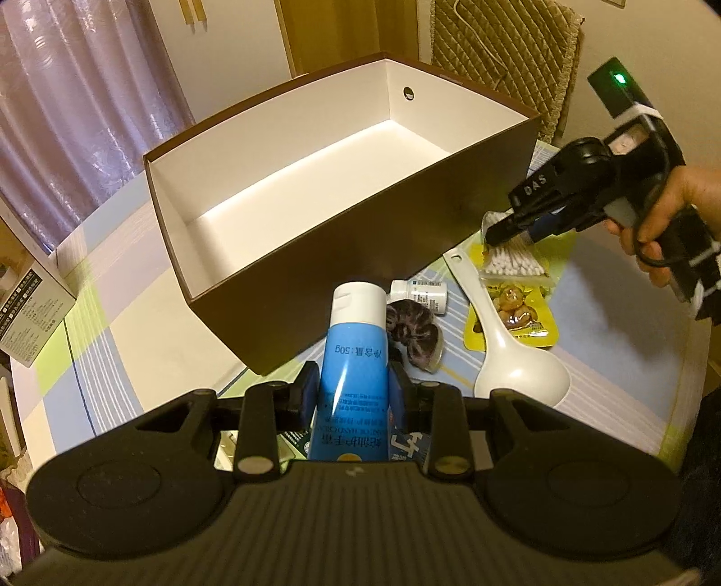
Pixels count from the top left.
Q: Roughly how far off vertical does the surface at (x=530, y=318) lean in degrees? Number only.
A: 80
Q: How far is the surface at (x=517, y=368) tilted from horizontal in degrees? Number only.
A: 11
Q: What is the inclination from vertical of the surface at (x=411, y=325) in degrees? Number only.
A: 75
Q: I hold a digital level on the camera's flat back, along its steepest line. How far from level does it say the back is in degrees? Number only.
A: 33
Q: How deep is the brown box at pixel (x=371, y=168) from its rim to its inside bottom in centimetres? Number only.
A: 11.4
